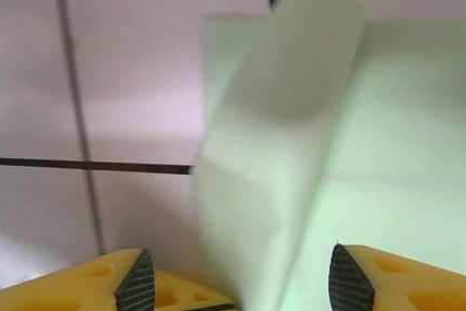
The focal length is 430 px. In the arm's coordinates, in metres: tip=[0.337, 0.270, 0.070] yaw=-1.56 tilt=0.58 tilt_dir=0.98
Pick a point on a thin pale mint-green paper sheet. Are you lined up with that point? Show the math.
Thin pale mint-green paper sheet: at (404, 187)
Where the gripper would land: (326, 185)
Gap right in the picture ≈ 0.025 m
Gap up in the picture ≈ 0.003 m
Picture right, in the arm's axes = (cos(yaw), sin(yaw)) = (cos(-1.56), sin(-1.56)) = (0.011, -1.000)
Picture up, in the arm's axes = (-sin(yaw), cos(yaw)) = (1.000, 0.011)
Move = gap right × picture right + gap up × picture up = 0.025 × (0.011, -1.000) + 0.003 × (1.000, 0.011) = (0.003, -0.025) m
Target = tip + move = (0.337, 0.270) + (0.003, -0.025) = (0.340, 0.245) m
Distance to move = √(0.003² + (-0.025)²) = 0.025 m
Lined up (within 0.02 m)? 0.025 ≥ 0.02, so no
